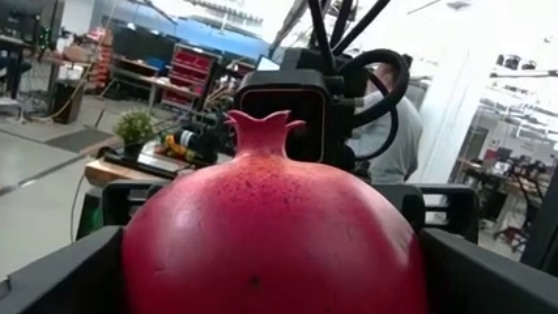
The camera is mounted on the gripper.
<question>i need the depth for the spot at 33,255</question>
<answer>~2.30 meters</answer>
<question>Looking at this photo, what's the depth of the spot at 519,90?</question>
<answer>~5.20 meters</answer>
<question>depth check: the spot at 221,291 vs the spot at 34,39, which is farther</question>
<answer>the spot at 34,39</answer>
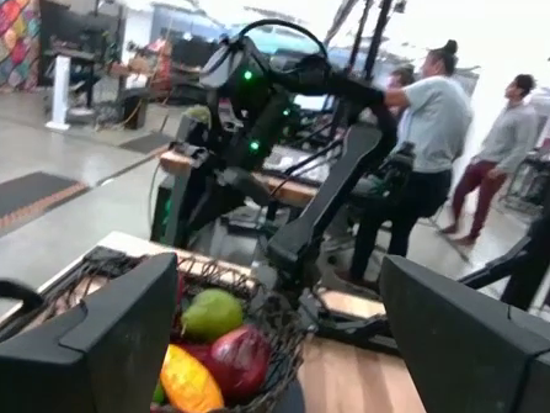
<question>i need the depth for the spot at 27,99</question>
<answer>~5.64 meters</answer>
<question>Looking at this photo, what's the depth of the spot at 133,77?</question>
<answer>~5.47 meters</answer>
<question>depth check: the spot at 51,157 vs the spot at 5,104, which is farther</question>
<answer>the spot at 5,104</answer>
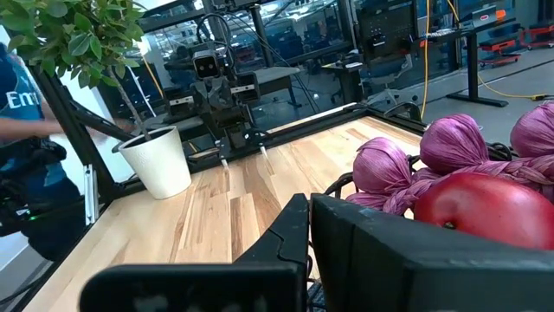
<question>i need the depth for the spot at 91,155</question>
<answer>~0.68 meters</answer>
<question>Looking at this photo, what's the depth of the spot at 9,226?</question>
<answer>~0.70 meters</answer>
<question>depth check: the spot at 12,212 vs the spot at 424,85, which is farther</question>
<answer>the spot at 424,85</answer>
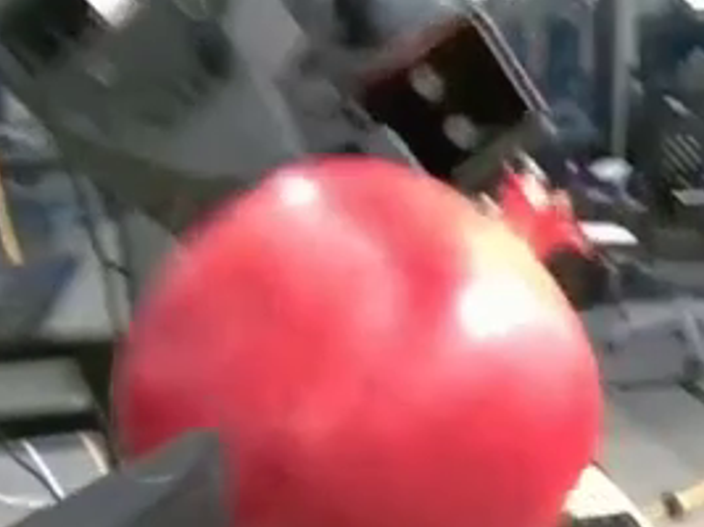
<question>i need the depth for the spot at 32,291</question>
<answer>~1.26 meters</answer>
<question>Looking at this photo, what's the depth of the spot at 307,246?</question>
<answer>~0.15 meters</answer>
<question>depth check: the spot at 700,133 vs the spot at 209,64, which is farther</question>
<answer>the spot at 700,133</answer>
